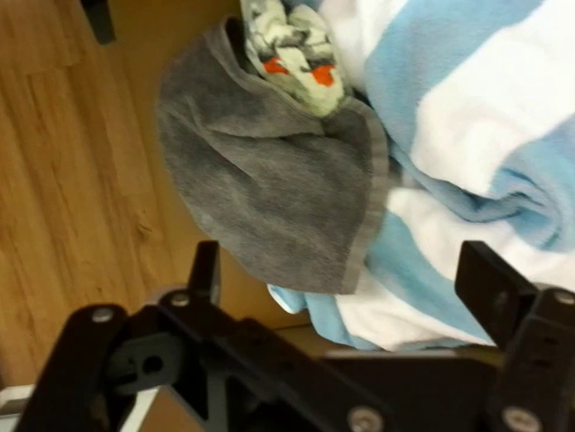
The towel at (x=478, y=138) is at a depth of 40 centimetres.
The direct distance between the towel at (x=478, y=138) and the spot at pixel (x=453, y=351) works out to 26 centimetres.
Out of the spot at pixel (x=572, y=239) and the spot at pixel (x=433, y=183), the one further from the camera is the spot at pixel (x=433, y=183).
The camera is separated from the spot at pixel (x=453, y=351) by 53 centimetres.
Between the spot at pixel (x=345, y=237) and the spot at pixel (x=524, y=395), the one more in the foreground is the spot at pixel (x=524, y=395).
